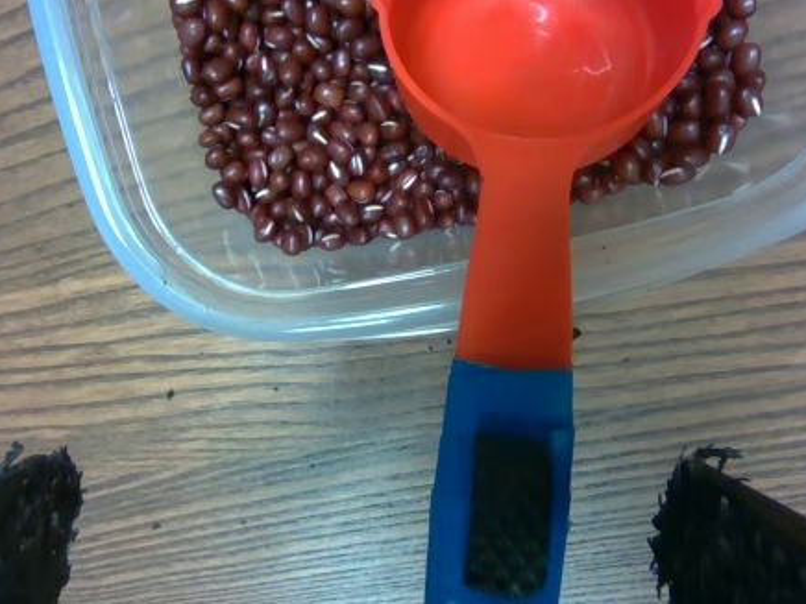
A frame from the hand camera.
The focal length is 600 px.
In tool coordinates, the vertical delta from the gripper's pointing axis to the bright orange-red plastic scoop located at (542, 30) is 0.064 m up.
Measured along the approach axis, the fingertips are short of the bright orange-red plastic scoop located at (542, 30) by 0.078 m.
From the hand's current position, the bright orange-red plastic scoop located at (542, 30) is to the right.
